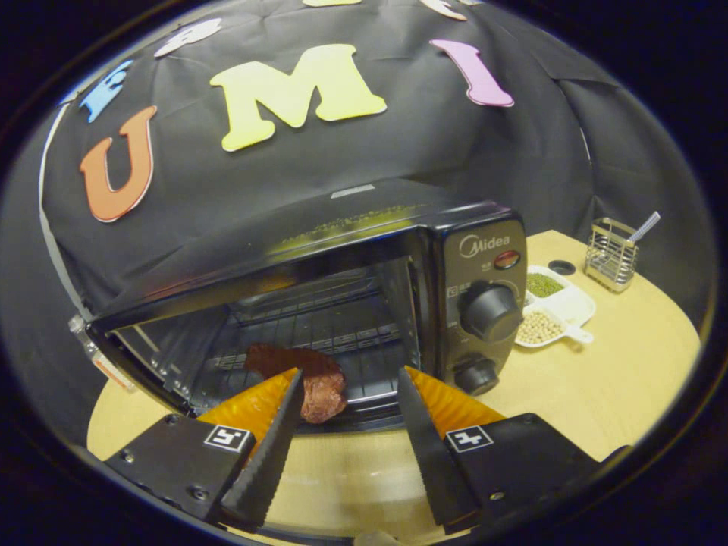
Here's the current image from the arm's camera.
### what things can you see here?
a toaster oven with a reddish-brown piece of what looks like meat, a white divided dish, a metal wire basket, colourful letters on a black backdrop, and two gripper fingers.

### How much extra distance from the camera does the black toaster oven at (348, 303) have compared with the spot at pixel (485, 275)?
approximately 22.0 centimetres

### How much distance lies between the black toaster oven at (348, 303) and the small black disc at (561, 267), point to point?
approximately 38.8 centimetres

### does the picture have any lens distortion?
yes, a strong fisheye look with dark corners

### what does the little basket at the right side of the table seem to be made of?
metal wire

